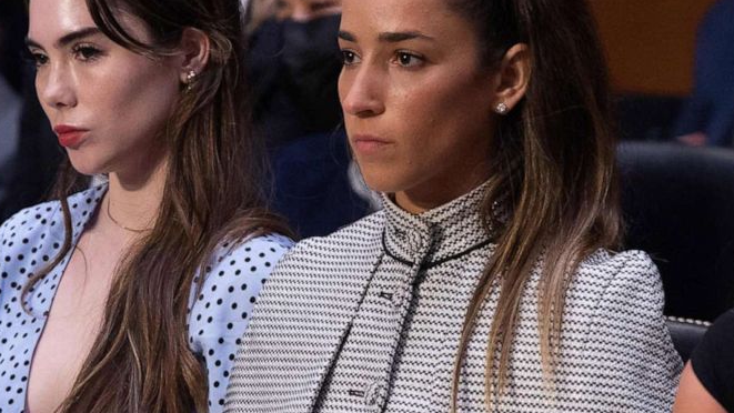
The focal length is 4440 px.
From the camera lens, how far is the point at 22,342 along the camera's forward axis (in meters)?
5.16

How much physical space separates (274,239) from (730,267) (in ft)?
3.38

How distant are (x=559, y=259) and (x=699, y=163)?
171 centimetres

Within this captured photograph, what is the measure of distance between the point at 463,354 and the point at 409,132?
229 mm

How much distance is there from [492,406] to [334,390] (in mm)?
292

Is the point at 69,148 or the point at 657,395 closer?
the point at 657,395

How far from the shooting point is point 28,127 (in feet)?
23.9

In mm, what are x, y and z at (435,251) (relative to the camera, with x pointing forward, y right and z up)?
(4564, 71, -46)

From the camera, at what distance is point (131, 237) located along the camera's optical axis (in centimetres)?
518

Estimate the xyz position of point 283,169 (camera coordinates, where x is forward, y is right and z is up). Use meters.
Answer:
(6.64, -0.12, 0.06)

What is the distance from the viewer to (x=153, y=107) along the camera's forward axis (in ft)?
16.7

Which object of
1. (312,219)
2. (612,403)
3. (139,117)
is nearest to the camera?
(612,403)

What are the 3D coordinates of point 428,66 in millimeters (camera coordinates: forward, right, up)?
(4432, 61, 140)

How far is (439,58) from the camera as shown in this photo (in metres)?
4.43

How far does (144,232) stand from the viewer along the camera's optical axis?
203 inches

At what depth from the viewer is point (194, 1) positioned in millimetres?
5154

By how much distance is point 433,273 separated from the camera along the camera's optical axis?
179 inches

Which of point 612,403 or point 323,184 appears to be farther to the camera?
point 323,184

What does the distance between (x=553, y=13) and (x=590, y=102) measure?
97 millimetres

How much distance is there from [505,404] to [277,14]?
321cm

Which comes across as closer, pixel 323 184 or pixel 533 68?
pixel 533 68

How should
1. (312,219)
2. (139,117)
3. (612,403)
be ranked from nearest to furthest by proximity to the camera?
1. (612,403)
2. (139,117)
3. (312,219)

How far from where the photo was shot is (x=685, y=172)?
601 cm
